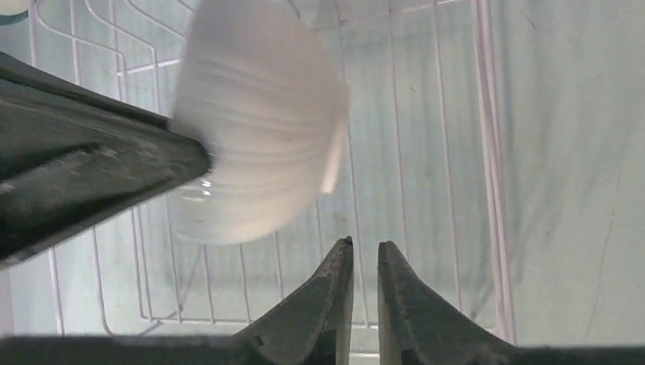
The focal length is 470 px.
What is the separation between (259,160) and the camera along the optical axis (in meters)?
0.185

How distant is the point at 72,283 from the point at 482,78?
1.291 ft

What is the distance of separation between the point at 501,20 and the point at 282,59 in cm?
15.8

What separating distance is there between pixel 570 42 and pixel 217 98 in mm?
205

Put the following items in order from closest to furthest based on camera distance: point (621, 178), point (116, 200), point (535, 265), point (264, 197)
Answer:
1. point (116, 200)
2. point (264, 197)
3. point (621, 178)
4. point (535, 265)

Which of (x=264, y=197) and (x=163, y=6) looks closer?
(x=264, y=197)

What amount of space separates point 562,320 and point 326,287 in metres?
0.222

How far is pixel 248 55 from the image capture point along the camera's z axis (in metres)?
0.181

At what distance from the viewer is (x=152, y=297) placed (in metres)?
0.403

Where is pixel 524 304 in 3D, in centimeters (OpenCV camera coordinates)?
(12.2, 7.4, 27.2)

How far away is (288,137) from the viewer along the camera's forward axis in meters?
0.190

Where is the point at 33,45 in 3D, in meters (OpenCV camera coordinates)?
(-0.263, -0.125, 0.460)

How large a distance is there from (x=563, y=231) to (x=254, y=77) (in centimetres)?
19.7

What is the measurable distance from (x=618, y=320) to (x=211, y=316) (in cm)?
28.5

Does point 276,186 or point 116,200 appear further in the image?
point 276,186

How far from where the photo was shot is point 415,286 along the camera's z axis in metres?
0.101

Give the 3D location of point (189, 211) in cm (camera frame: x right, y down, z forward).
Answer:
(-5.1, 1.1, 18.9)

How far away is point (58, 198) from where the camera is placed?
166 mm

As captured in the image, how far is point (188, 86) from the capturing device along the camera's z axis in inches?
6.86

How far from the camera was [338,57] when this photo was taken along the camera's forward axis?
0.325 meters

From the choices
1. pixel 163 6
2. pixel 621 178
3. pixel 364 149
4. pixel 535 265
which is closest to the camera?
pixel 621 178

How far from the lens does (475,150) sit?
0.933 ft

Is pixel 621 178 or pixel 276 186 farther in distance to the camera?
pixel 621 178
